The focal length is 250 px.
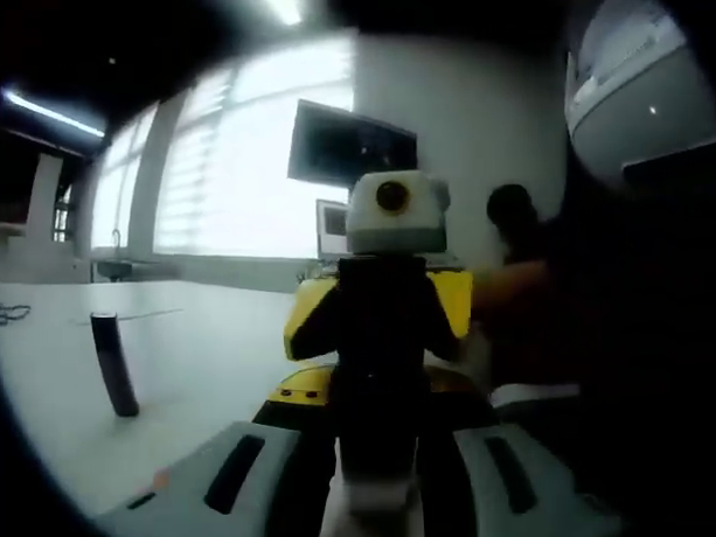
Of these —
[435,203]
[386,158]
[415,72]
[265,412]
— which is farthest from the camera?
[415,72]

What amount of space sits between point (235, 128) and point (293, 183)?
30.97 inches

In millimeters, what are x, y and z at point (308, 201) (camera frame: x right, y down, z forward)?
(-282, -381, 1362)

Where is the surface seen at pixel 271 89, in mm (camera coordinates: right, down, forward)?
(-679, -1363, 1451)

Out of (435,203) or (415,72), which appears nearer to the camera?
(435,203)

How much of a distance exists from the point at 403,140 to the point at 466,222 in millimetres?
523

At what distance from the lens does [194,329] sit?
0.378m

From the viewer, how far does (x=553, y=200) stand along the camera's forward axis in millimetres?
1046

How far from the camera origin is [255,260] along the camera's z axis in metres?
1.424

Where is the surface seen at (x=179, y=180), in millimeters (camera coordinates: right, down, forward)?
(-1523, -729, 1601)

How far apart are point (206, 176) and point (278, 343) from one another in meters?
1.748

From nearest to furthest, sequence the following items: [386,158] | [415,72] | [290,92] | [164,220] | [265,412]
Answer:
[265,412] < [386,158] < [415,72] < [290,92] < [164,220]

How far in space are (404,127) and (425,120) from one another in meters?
0.135

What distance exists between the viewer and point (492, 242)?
1133 millimetres

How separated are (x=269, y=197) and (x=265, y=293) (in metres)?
0.787

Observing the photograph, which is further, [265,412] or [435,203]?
[435,203]

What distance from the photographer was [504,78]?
1092 mm

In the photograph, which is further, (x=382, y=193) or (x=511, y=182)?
(x=511, y=182)

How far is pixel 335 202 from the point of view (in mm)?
1060

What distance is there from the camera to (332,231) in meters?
1.024

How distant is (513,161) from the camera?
43.23 inches

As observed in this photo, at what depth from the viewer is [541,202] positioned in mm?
1066

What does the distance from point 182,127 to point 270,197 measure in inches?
58.09
